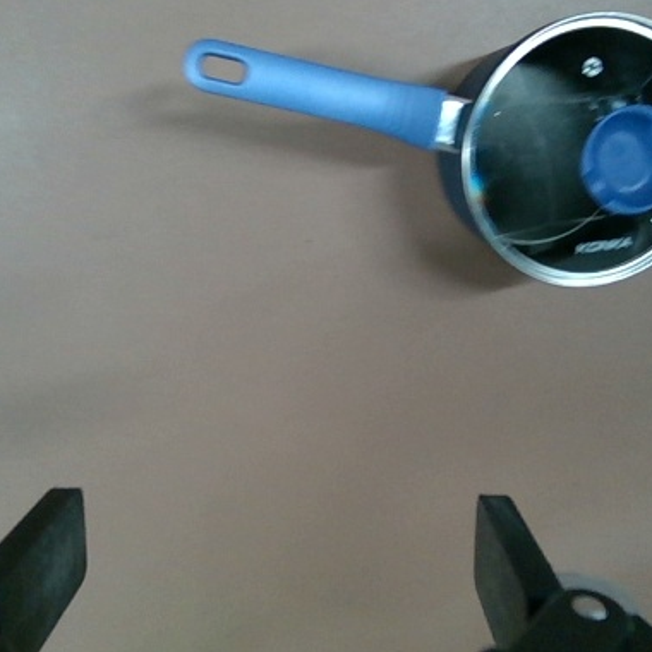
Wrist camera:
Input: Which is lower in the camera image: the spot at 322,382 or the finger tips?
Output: the finger tips
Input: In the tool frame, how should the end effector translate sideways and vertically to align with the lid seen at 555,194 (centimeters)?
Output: right by 16.0 cm and up by 9.4 cm
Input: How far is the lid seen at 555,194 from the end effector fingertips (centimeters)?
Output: 33.1 cm
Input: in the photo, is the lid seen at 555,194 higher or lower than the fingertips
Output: higher
